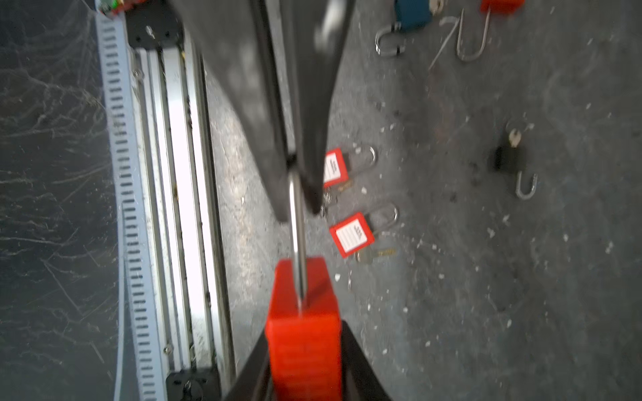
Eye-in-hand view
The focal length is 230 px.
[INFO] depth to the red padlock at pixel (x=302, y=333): 6.5 cm.
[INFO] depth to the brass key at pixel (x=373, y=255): 29.5 cm.
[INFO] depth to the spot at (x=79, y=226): 31.2 cm.
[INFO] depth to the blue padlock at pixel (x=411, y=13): 27.2 cm.
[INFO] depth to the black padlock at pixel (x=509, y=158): 27.3 cm.
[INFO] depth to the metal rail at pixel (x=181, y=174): 30.6 cm.
